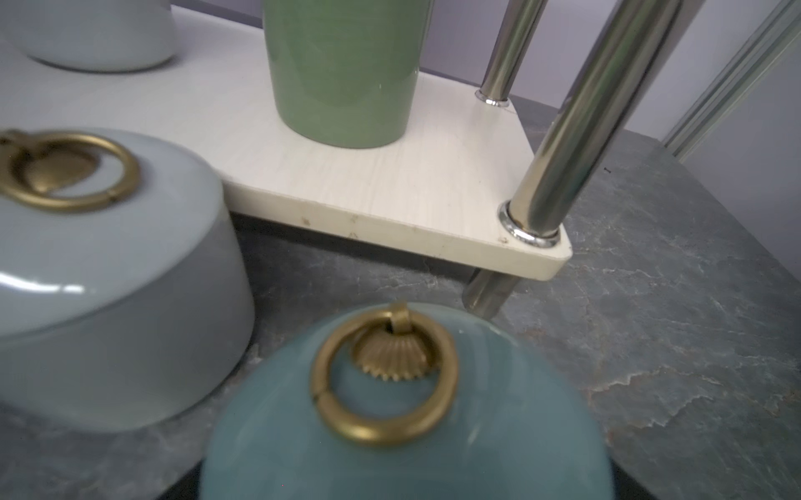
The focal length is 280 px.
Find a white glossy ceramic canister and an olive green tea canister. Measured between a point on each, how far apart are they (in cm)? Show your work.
White glossy ceramic canister: at (90, 35), depth ≈ 14.0 cm
Olive green tea canister: at (343, 47), depth ≈ 11.9 cm
Difference across the image ≈ 13.3 cm
Depth difference = 14.0 - 11.9 = 2.1 cm
Distance = √(difference across the image² + depth difference²) = √(13.3² + 2.1²) = 13.5 cm
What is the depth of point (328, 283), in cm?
17.1
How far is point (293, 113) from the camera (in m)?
0.146
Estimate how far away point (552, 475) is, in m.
0.050
